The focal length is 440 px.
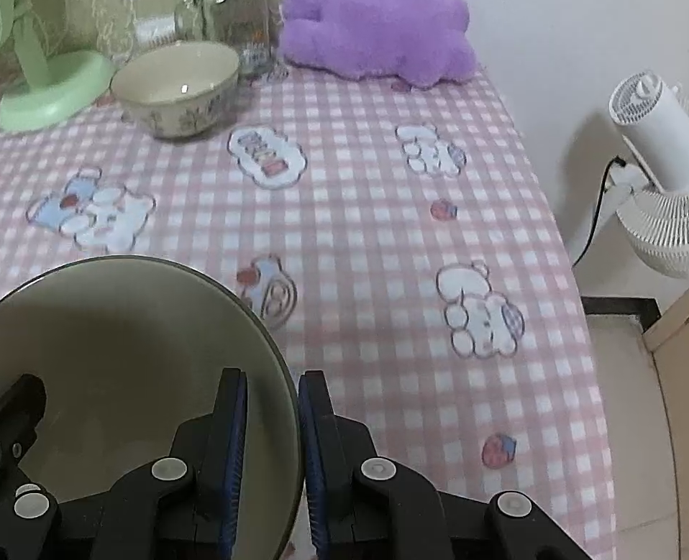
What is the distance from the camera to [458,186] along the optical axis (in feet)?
1.268

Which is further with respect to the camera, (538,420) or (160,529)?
(538,420)

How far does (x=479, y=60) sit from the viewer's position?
55.0 cm

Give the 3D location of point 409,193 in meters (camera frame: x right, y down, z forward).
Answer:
(0.057, -0.074, 0.374)

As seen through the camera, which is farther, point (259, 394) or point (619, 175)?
point (619, 175)

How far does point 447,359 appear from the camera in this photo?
291mm

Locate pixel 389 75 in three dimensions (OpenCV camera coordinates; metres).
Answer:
(0.059, -0.234, 0.473)

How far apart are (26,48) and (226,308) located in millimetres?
507

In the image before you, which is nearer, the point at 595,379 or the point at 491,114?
the point at 595,379

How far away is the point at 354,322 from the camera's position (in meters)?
0.301

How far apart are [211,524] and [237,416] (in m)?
0.030

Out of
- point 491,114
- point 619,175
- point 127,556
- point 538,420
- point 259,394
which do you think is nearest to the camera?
point 127,556

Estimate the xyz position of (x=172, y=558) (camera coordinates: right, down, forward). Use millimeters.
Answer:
(-27, 48, 61)

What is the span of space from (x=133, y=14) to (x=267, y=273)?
43.5 cm

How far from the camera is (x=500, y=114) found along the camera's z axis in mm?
458

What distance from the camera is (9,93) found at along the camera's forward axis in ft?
1.381

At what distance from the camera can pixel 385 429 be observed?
262mm

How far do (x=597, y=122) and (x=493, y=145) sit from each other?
14.60 inches

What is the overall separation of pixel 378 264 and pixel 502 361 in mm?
115

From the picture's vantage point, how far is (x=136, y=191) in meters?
0.355

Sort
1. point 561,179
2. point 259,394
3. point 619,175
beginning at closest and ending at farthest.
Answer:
1. point 259,394
2. point 619,175
3. point 561,179

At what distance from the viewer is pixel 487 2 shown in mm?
477

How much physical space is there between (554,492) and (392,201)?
0.843 feet
